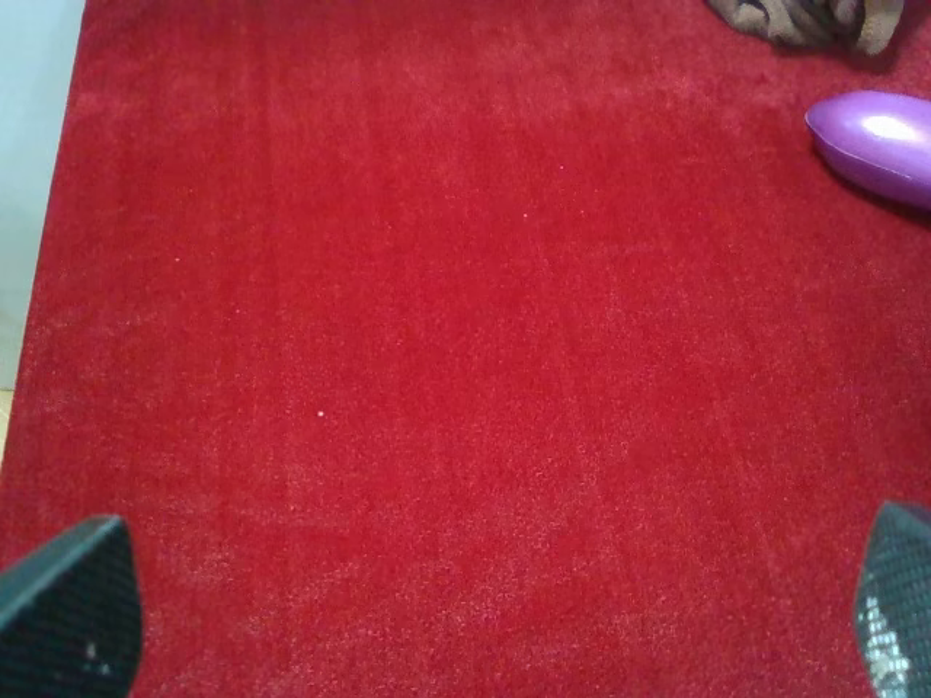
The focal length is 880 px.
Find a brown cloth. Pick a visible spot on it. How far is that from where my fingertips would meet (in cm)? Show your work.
Where the fingertips would meet: at (498, 566), depth ≈ 12.4 cm
Brown cloth: at (864, 25), depth ≈ 46.4 cm
Ahead = object depth - fingertip depth = 46.4 - 12.4 = 34.0 cm
Right of the fingertips ≈ 20.0 cm
Down from the fingertips ≈ -20.0 cm
Straight-line distance = √(ahead² + right² + down²) = √(34.0² + 20.0² + (-20.0)²) = 44.2 cm
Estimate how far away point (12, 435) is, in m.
0.359
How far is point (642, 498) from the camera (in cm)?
34.8
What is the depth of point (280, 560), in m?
0.330
